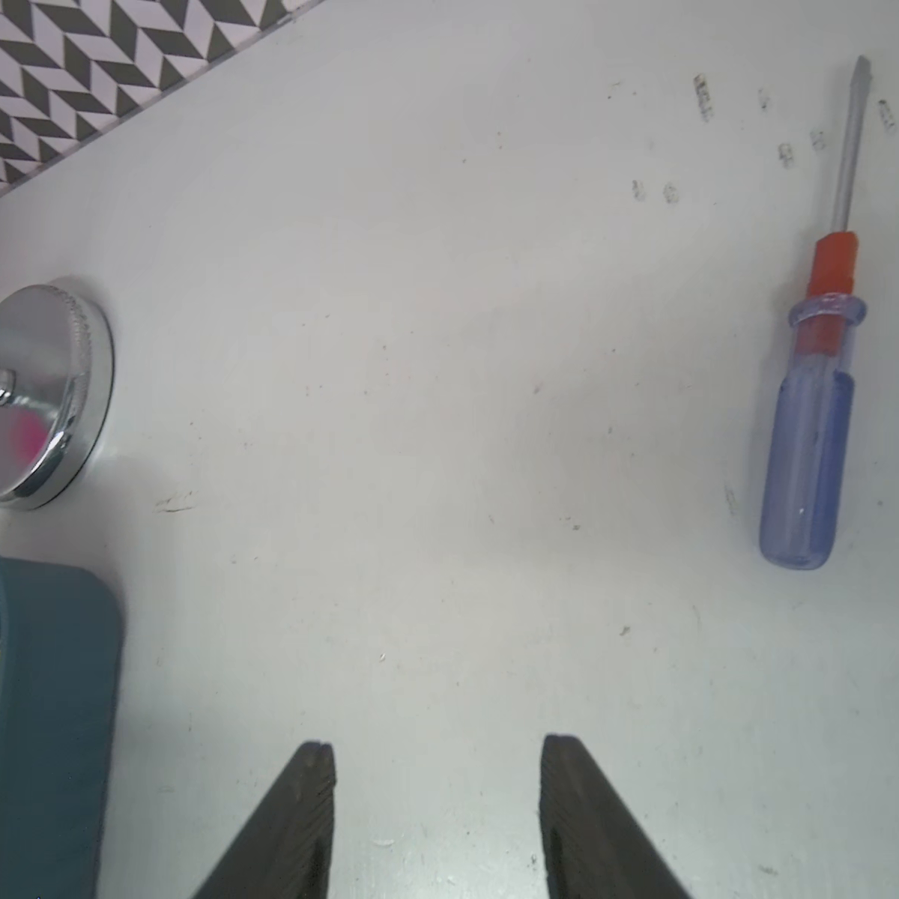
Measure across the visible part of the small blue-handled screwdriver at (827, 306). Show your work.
True size ≈ 18.0 cm
Edges: (792, 568), (862, 57)
Size in the image = √((862 − 792)² + (568 − 57)²) = 516 px
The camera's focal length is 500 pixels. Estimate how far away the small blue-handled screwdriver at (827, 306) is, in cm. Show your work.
Distance from the camera = focal length × true size / size in the image = 500 × 18.0 / 516 = 17.4 cm
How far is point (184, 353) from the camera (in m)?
0.305
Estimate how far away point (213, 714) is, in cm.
25.0
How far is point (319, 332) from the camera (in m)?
0.266
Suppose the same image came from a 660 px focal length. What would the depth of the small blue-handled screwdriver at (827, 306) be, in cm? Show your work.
Distance from the camera = focal length × true size / size in the image = 660 × 18.0 / 516 = 23.0 cm
